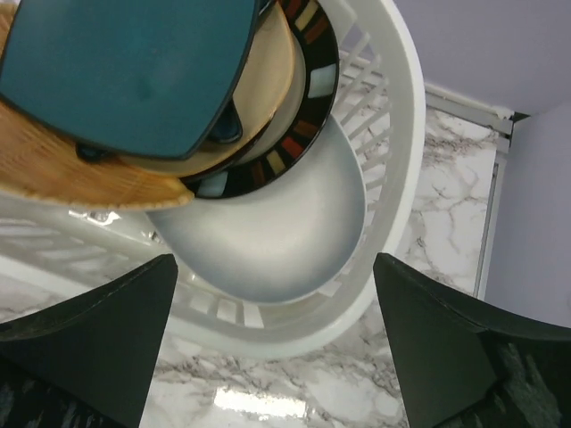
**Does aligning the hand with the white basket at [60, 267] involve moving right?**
Nope

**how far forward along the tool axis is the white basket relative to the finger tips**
The along-axis distance from the fingertips to the white basket works out to 4.1 centimetres.

